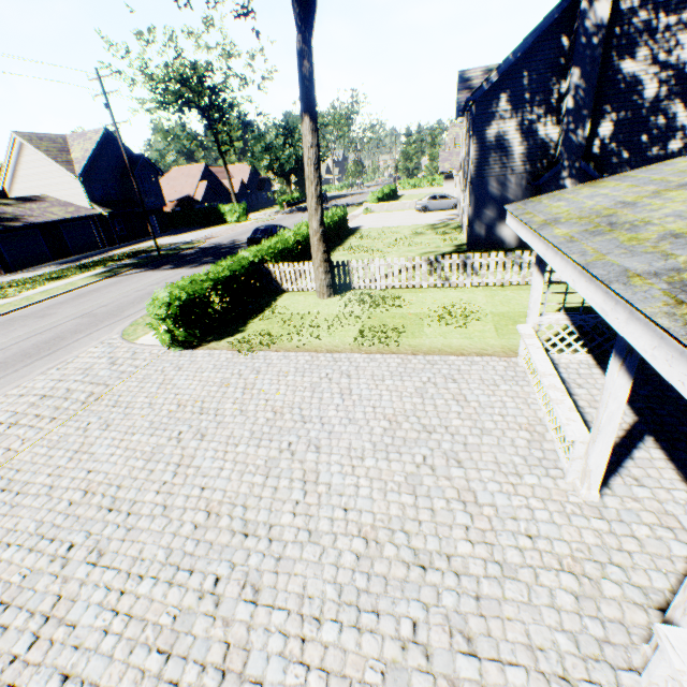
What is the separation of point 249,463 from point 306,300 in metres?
8.83

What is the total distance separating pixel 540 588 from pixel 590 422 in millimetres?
3456

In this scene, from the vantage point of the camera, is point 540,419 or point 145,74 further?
point 145,74

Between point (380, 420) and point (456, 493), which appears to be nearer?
point (456, 493)

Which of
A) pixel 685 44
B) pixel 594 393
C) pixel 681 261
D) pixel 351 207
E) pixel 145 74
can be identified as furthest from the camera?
pixel 351 207

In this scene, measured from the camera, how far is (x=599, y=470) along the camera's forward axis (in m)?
4.64

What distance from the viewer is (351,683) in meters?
3.41

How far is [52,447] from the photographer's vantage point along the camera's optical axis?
7.29m

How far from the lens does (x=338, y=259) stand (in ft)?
66.0

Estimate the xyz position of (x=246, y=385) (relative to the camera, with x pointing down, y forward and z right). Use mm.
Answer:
(1067, 8641, -2444)

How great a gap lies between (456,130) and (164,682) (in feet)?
113

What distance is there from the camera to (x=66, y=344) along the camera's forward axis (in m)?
12.6

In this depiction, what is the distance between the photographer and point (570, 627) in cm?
362

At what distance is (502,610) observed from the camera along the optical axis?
3.82 metres

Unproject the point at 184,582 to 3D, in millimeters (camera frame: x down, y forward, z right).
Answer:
(3107, 4469, -2074)

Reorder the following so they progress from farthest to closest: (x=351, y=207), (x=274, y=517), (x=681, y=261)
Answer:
(x=351, y=207) > (x=274, y=517) > (x=681, y=261)

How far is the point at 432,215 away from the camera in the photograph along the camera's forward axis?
32094 mm

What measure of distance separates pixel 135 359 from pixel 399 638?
10.3m

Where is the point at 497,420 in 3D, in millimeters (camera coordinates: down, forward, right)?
(1462, 6543, 2934)

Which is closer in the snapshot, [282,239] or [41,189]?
[282,239]

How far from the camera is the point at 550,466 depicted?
546 centimetres

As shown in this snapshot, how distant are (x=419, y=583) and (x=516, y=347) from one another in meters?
6.57

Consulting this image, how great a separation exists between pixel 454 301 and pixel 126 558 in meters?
11.2
